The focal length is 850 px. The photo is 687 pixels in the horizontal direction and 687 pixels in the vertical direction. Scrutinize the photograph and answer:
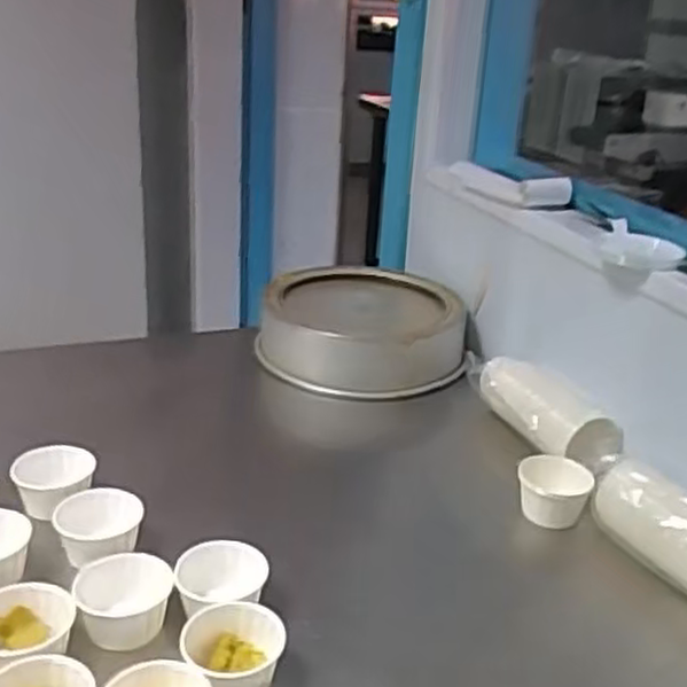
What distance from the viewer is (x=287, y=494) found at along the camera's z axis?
1.030 metres

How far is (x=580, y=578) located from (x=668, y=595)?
73mm

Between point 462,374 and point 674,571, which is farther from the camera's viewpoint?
point 462,374

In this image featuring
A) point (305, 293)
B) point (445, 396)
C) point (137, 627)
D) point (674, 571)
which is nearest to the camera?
point (137, 627)

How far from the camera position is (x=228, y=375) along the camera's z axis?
1.009 m

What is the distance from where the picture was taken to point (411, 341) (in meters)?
0.968

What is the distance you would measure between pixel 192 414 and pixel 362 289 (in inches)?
10.85

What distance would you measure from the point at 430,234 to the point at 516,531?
1.474 feet

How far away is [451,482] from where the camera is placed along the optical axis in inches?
39.03

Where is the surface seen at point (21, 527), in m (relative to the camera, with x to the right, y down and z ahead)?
(-0.255, 0.145, 0.678)

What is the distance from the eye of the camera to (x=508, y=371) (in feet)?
2.976

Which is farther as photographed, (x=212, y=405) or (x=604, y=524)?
(x=212, y=405)

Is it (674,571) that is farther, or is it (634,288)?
(634,288)

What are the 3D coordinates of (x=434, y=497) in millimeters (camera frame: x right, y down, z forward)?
(107, 182, 1001)

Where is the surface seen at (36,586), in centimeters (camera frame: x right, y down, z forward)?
(-21.5, 17.0, 59.9)

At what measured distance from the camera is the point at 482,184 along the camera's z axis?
1024mm

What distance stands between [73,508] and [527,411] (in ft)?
1.435

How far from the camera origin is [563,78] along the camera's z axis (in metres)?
2.448

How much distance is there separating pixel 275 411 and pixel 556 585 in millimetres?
393

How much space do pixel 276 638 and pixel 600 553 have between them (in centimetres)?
30.5

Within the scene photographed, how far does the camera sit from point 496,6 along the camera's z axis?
1544mm

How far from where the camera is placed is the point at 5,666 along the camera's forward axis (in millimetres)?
535

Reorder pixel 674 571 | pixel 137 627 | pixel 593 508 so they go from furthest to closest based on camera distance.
pixel 593 508
pixel 674 571
pixel 137 627
